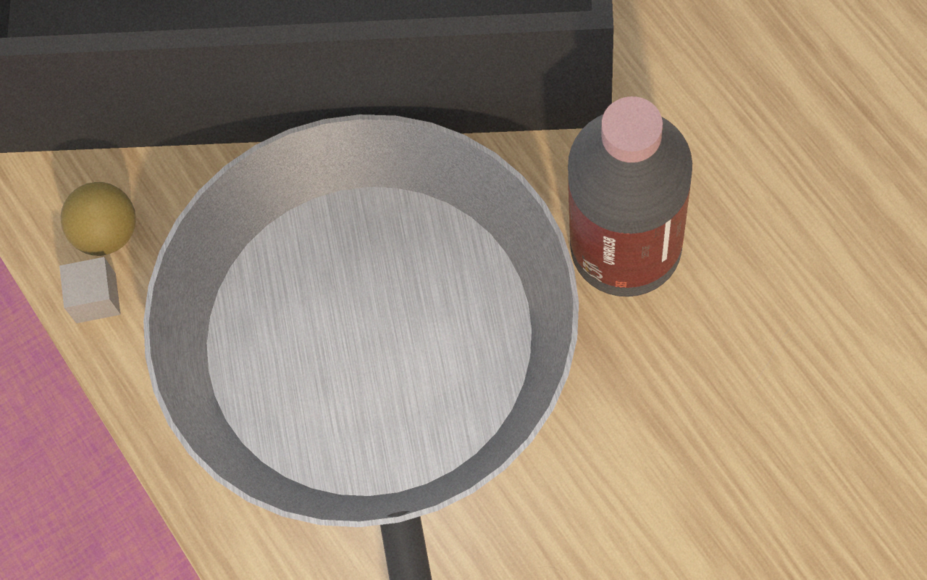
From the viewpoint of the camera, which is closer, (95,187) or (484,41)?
(484,41)

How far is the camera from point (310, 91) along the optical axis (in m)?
1.01

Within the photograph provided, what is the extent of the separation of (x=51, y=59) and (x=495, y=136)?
10.30 inches

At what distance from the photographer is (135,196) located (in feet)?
3.48

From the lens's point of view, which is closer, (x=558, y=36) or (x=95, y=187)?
(x=558, y=36)

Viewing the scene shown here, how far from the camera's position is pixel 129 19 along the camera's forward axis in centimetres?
109.9

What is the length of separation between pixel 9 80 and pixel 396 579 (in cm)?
35.0

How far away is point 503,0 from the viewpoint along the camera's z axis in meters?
1.09

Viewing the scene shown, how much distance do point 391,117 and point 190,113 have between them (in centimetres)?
11.7

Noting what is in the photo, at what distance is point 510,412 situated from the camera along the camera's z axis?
99.2cm

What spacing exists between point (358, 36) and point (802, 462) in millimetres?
334

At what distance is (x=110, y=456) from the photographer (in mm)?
1838

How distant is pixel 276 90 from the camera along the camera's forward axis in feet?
3.30

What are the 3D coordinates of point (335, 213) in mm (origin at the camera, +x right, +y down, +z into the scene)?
(-75, -45, 1043)

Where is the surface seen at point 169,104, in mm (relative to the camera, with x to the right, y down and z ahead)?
(-168, -106, 1018)

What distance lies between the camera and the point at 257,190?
1.03m

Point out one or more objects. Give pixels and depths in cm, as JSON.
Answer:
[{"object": "bottle", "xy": [628, 198], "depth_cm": 90.5}, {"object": "ball", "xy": [98, 218], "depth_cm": 101.1}]
